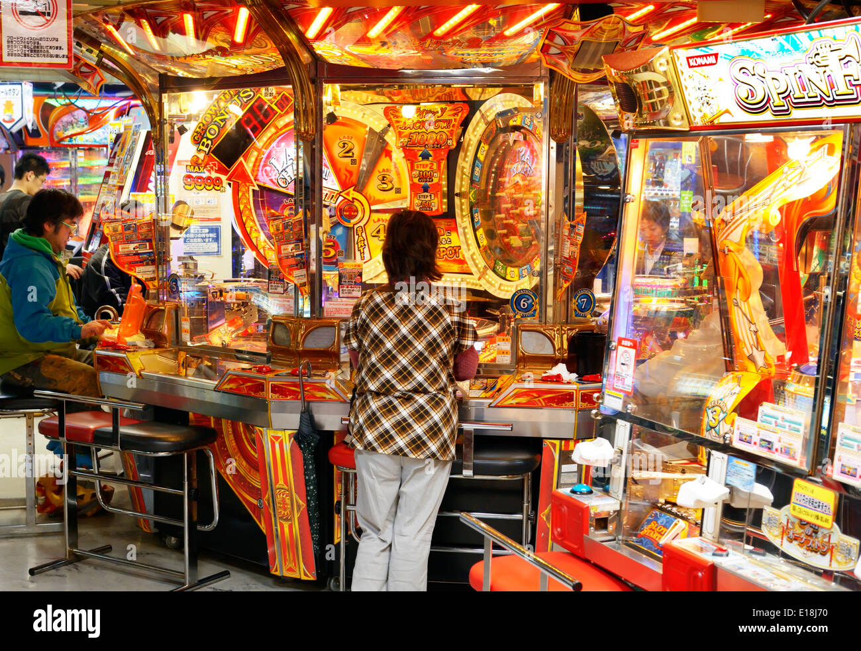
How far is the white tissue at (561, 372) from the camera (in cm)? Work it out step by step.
Opposite edges: (542, 374), (577, 377)
Physical size: about 15.2 cm
Size in pixels = sqrt((577 - 542)^2 + (377 - 374)^2) = 35 px
Focal length: about 820 px
Depth = focal length * physical size / size in pixels = 820 * 15.2 / 35 = 356.1 cm
